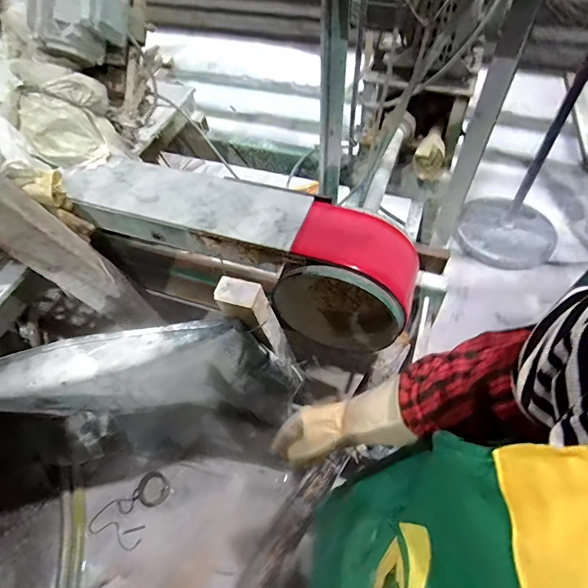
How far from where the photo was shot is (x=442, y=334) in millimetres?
1479

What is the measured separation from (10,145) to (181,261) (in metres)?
0.444

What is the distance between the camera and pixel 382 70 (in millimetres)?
1077

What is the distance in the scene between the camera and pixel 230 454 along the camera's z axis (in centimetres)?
118.0

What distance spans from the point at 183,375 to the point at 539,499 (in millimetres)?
829

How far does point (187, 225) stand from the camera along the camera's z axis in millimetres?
756

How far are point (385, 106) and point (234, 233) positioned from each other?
0.553 meters

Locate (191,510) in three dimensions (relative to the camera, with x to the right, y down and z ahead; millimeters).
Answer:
(-297, 629, 1155)

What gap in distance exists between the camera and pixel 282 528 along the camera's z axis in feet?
2.783

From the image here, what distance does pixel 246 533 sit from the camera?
1.136 metres

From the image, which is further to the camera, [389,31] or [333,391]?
[333,391]

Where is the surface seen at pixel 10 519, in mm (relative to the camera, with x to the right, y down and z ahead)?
(-827, 656, 1160)

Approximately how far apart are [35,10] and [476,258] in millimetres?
1543

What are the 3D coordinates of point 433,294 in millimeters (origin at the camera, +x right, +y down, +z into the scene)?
(351, 1, 999)

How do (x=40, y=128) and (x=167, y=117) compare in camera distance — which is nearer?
(x=40, y=128)

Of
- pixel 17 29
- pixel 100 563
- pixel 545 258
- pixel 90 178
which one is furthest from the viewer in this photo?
pixel 545 258

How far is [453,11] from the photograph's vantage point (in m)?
0.931

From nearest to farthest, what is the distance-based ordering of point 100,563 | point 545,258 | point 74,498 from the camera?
point 100,563, point 74,498, point 545,258

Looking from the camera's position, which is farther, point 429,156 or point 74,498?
point 74,498

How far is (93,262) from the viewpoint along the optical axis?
83.6 centimetres

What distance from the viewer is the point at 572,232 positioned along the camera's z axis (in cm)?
166.3

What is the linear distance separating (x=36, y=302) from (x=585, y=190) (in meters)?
2.467

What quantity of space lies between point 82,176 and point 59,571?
3.368 feet
